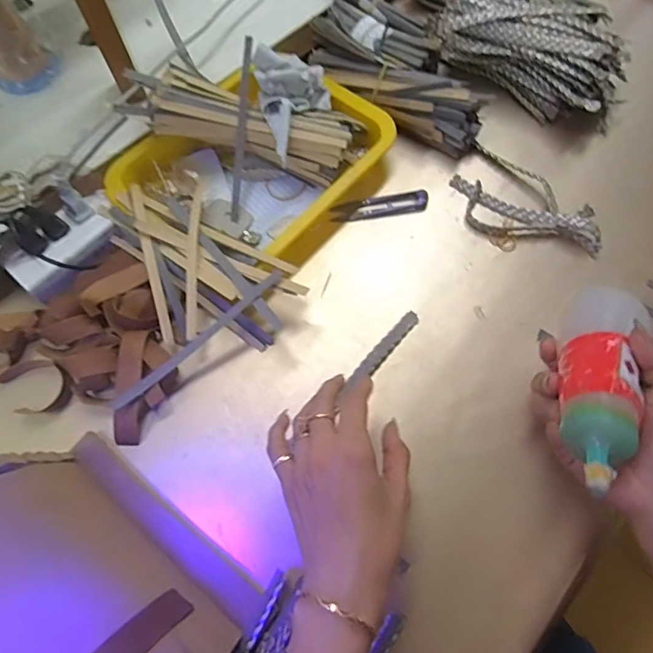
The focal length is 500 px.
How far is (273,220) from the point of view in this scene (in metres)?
0.505

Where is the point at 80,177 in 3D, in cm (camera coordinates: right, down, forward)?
(-23.8, -14.7, 48.2)

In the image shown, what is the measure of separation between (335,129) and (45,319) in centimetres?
31.6

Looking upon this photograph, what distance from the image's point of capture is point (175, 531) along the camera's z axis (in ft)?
1.314

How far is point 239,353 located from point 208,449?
85mm

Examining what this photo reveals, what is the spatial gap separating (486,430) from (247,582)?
0.705 feet

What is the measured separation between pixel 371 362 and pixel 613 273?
0.812 ft

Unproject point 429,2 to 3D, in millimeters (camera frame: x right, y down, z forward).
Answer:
(128, -405, 584)

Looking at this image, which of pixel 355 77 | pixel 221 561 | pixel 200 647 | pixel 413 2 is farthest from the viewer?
pixel 413 2

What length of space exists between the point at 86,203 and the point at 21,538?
294 millimetres

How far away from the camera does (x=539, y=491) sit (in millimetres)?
389

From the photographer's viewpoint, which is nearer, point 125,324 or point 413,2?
point 125,324

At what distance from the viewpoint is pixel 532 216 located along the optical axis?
480 mm

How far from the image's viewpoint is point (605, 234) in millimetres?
466

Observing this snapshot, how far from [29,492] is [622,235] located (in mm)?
536

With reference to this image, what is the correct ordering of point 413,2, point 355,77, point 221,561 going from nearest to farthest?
point 221,561 → point 355,77 → point 413,2

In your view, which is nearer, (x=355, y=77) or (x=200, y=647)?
(x=200, y=647)

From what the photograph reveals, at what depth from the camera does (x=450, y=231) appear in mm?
491

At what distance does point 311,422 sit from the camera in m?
0.337

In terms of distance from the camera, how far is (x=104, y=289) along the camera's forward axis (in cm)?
45.0

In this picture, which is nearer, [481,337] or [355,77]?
[481,337]

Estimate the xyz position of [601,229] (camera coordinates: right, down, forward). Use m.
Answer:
(0.267, -0.096, 0.469)

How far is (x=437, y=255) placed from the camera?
18.97 inches
